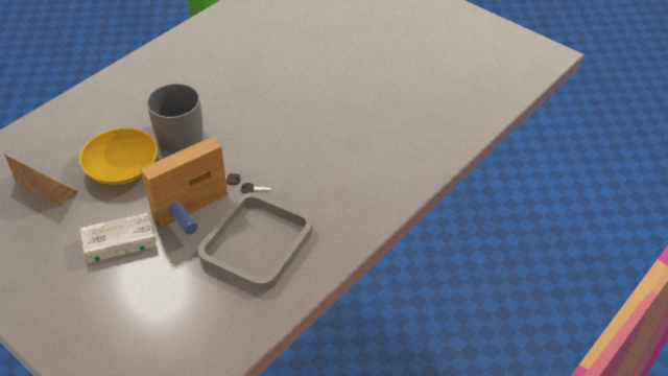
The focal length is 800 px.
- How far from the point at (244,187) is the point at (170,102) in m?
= 0.18
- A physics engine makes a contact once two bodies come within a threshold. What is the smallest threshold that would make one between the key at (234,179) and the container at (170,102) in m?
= 0.06
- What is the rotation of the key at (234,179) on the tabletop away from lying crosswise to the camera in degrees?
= 9
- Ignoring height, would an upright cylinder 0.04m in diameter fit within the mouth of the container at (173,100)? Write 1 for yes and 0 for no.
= 1
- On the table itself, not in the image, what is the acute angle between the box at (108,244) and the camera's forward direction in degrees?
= 72
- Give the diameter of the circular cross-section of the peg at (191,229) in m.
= 0.02
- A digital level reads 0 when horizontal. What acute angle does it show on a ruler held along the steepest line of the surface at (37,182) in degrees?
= 90
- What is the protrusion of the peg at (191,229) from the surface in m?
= 0.05
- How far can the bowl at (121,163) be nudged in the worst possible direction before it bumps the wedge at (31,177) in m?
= 0.03
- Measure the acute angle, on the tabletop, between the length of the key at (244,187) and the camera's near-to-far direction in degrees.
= 85
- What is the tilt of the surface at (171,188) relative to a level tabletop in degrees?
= 90
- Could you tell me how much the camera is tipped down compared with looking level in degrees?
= 47
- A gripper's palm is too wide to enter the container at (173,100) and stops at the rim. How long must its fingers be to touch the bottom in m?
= 0.07
